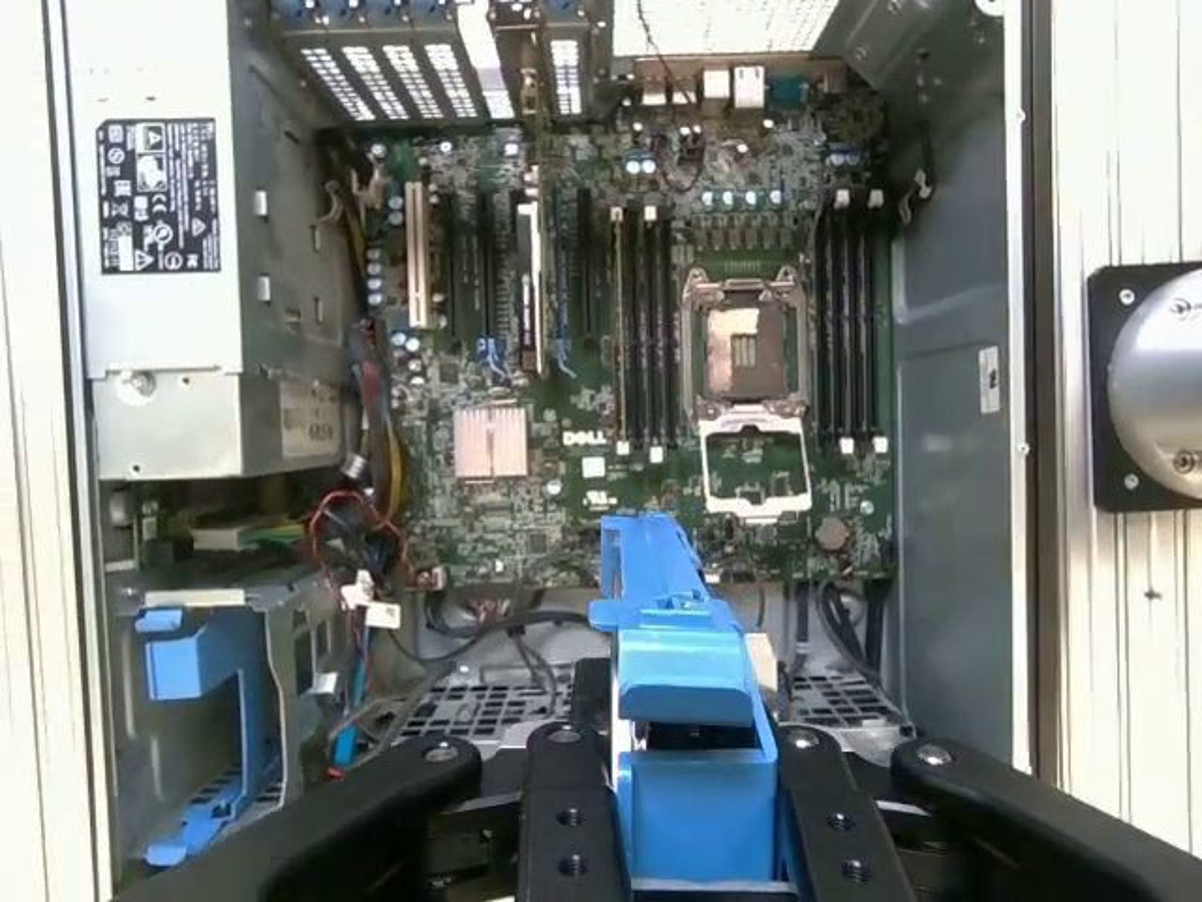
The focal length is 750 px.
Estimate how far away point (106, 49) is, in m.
0.30
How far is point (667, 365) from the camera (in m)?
0.46
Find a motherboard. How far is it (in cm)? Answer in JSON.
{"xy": [631, 309], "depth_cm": 45.6}
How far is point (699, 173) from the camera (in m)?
0.45
